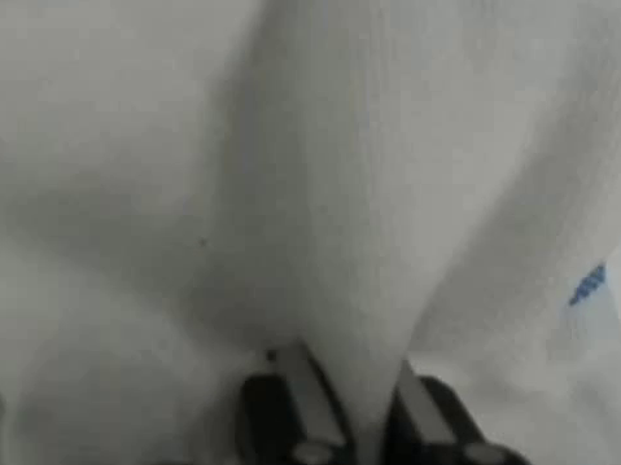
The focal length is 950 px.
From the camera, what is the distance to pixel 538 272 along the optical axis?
0.170 m

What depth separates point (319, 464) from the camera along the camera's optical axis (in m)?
0.126

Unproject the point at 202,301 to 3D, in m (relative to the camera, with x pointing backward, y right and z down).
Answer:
(-0.164, -0.019, 0.012)

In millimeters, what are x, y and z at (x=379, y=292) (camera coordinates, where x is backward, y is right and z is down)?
(-153, 10, 10)

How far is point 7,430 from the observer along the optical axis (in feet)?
0.495

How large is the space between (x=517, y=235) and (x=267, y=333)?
1.79 inches

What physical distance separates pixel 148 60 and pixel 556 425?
0.097m

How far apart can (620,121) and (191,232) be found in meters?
0.073

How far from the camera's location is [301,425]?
14.1 cm

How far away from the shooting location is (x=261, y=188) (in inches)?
6.30

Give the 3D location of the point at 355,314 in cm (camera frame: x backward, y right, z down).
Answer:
(-15.3, 0.7, 1.3)

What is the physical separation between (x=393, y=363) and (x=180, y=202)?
0.044 m

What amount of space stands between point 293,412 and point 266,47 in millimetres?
59

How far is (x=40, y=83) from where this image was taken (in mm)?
149

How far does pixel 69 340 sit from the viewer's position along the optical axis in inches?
6.01

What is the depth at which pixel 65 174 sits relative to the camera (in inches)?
5.99

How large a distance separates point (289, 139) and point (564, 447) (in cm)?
7.5

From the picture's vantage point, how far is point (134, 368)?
0.157 meters
